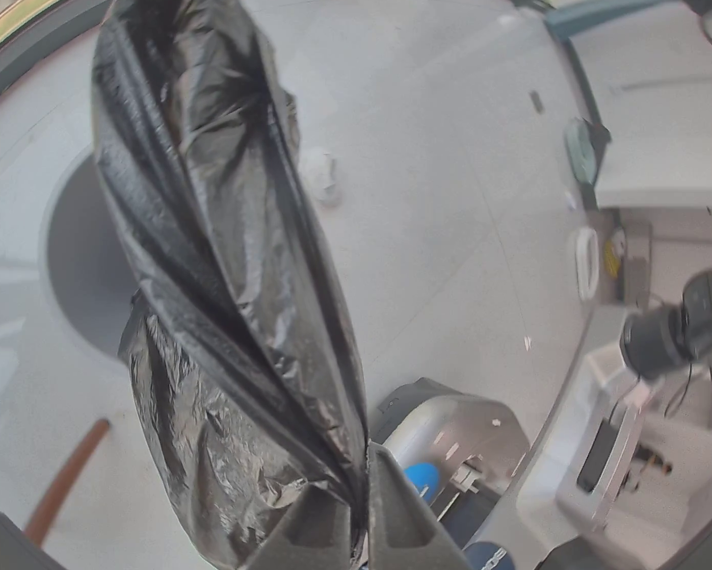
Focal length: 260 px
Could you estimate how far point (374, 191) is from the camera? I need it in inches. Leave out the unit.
22.4
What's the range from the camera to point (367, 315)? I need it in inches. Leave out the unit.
22.5
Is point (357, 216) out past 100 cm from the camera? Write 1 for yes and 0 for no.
0
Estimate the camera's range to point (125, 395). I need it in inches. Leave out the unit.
13.0
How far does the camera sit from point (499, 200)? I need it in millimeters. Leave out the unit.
837
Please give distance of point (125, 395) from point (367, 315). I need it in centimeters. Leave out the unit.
49.1
